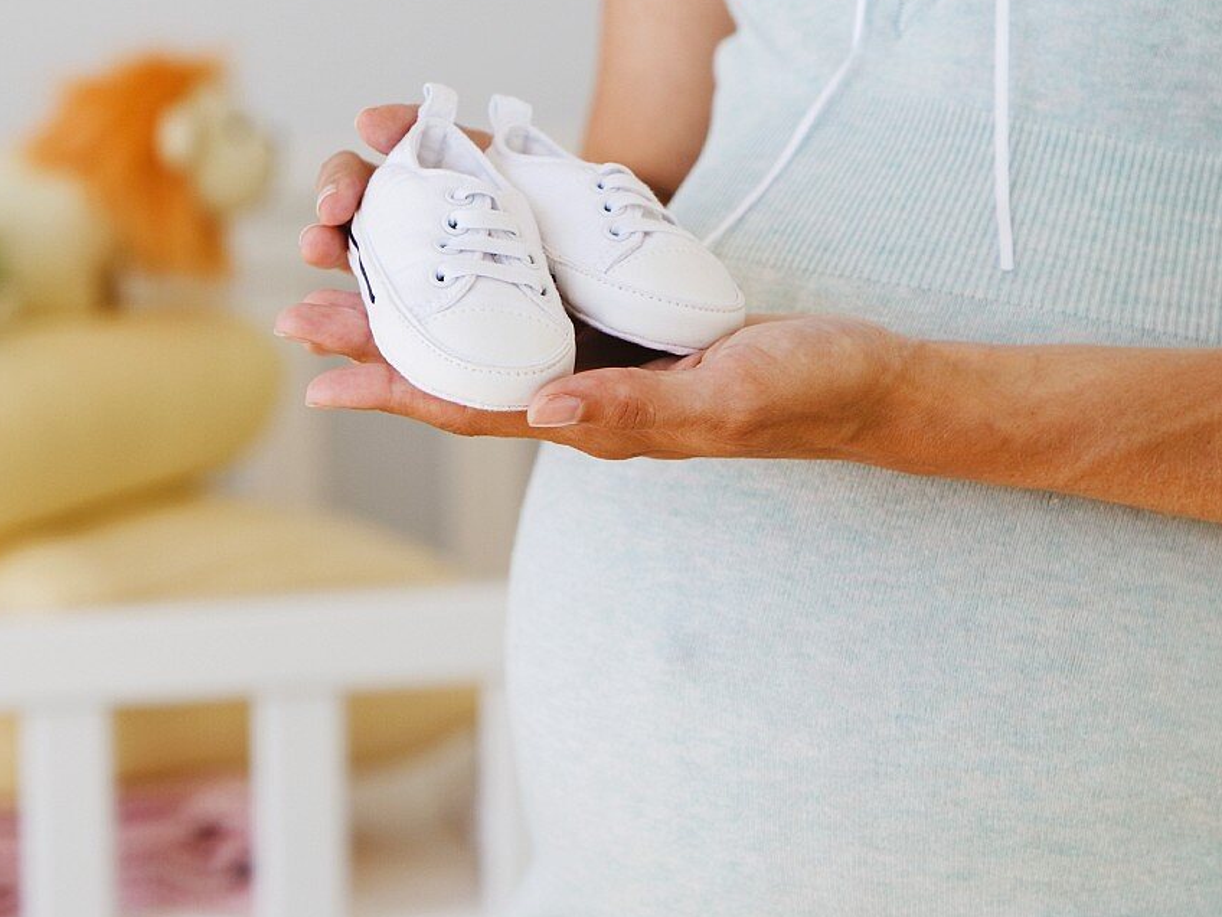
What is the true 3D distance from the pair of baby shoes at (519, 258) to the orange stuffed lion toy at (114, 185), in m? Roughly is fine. 0.8 meters
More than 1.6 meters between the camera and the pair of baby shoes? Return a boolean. false
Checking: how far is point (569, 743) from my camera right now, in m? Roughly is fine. 1.0 meters
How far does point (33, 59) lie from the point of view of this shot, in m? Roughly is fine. 2.1 meters
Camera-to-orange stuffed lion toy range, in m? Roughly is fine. 1.6 meters
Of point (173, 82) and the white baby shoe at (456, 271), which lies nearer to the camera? the white baby shoe at (456, 271)
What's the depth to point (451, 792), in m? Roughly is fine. 1.6 meters
